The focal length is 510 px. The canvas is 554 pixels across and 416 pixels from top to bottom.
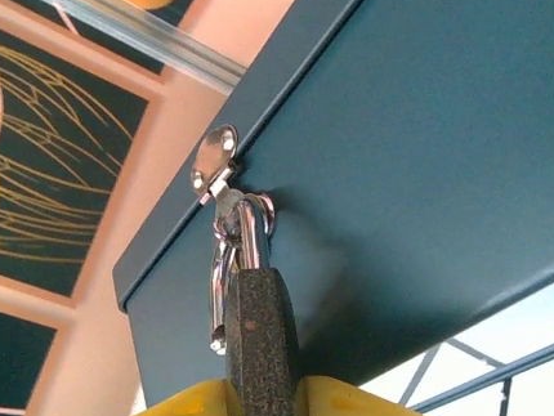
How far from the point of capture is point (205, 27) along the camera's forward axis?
2.419 feet

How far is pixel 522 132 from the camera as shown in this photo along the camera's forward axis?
0.235 ft

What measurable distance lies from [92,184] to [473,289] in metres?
0.69

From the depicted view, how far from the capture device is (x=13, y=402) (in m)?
0.60

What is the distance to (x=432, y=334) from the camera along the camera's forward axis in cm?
7.8

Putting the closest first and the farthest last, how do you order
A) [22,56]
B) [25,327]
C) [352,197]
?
1. [352,197]
2. [25,327]
3. [22,56]

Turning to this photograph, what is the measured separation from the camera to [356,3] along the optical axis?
0.10 m

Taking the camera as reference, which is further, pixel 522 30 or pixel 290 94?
pixel 290 94

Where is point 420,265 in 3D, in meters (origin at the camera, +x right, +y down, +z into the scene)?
(0.022, 0.009, 0.080)

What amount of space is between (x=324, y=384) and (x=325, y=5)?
0.238ft

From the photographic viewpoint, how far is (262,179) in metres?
0.11

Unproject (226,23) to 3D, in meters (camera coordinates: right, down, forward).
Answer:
(-0.072, -0.257, 0.716)

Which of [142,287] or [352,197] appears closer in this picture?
[352,197]

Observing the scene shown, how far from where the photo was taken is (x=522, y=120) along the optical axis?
72mm

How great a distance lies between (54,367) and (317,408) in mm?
652

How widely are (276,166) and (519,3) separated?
0.05m

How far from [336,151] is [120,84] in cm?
70.7

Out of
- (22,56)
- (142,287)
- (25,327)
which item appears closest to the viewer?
(142,287)

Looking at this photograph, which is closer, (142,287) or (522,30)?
(522,30)

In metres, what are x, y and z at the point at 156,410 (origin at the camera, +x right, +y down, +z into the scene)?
(-0.019, 0.031, 0.077)

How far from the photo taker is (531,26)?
2.89 inches

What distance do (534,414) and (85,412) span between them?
0.60 m

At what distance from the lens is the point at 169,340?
0.470 feet
